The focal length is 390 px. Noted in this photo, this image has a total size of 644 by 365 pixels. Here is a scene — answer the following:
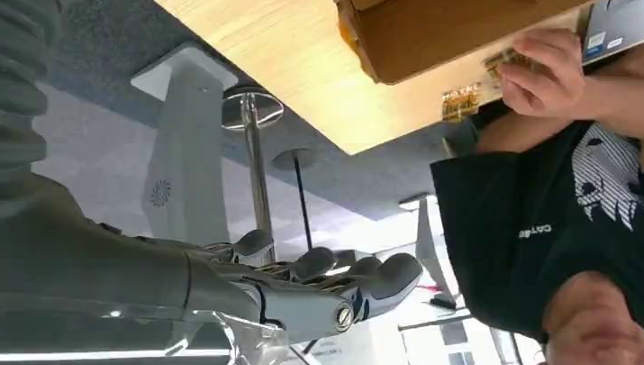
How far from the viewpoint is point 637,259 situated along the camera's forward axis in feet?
2.10

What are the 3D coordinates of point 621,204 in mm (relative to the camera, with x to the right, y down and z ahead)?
(490, 35, 656)

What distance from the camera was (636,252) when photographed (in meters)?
0.64

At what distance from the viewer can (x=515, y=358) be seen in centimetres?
167.1

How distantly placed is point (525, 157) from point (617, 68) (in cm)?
21.0

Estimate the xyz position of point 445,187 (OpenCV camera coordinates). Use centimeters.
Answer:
(25.0, 1.1, 80.3)

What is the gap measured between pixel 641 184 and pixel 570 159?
0.10 meters

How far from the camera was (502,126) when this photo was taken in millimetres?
778

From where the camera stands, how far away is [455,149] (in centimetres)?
250.7

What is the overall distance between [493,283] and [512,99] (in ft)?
1.20

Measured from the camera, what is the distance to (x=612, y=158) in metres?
0.68

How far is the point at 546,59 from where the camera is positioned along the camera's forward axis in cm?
43.8

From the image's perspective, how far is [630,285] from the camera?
2.103 feet

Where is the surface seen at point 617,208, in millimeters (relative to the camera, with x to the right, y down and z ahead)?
(484, 43, 655)

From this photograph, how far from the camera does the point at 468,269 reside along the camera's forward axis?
750mm
